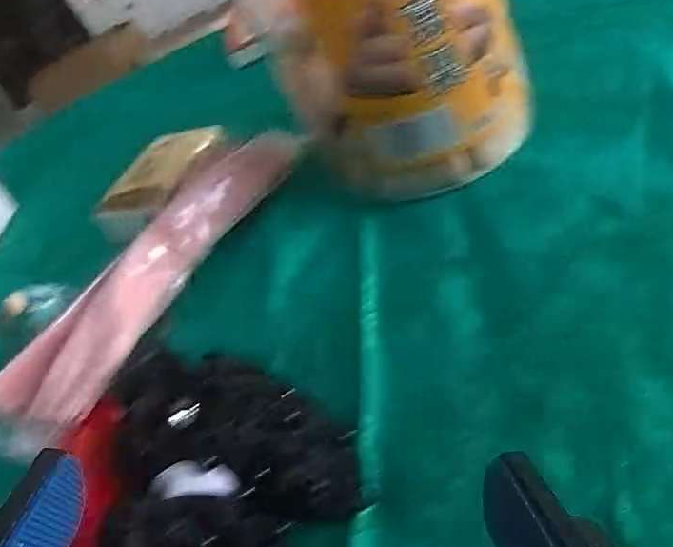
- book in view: No
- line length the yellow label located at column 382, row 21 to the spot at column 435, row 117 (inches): 1.9
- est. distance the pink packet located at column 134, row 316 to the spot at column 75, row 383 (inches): 1.7
